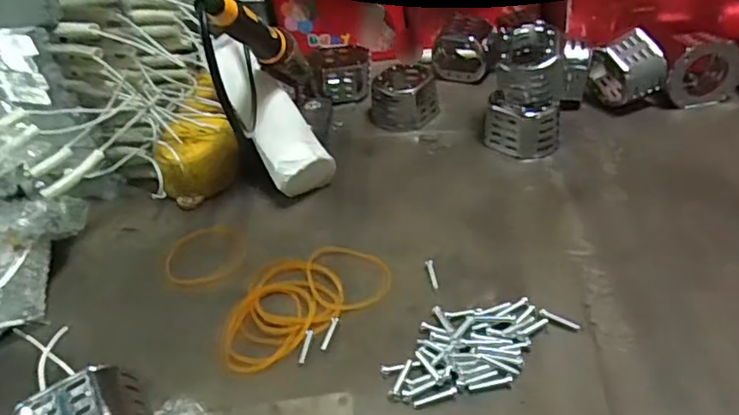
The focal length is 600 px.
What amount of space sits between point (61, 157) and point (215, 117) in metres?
0.12

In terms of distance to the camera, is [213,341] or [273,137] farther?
[273,137]

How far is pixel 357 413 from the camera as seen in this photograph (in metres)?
0.30

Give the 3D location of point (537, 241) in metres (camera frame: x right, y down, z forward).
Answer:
(0.108, 0.022, 0.389)

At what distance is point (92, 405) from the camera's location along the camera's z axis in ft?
0.88

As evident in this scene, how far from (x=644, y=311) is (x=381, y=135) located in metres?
0.26

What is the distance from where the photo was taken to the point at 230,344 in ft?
1.14

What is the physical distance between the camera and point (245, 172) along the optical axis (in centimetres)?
45.7

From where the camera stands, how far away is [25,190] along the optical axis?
379 mm

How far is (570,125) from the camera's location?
0.49 meters

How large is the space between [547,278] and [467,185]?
0.338ft

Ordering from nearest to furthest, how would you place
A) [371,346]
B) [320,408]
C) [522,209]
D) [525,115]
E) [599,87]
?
1. [320,408]
2. [371,346]
3. [522,209]
4. [525,115]
5. [599,87]

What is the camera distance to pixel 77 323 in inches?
14.40

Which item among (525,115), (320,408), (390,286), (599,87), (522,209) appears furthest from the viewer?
(599,87)

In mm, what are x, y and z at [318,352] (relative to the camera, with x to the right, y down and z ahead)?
(-28, 80, 334)

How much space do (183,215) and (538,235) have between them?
0.838 ft

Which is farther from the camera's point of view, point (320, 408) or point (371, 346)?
point (371, 346)

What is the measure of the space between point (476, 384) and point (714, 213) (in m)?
0.20

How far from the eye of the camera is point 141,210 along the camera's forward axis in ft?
1.51

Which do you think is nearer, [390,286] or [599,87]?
[390,286]

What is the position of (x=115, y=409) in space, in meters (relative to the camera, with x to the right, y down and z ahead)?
(-0.115, 0.091, 0.273)

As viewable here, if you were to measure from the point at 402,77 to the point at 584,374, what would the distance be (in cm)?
32.2

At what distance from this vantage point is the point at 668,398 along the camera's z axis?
0.29m
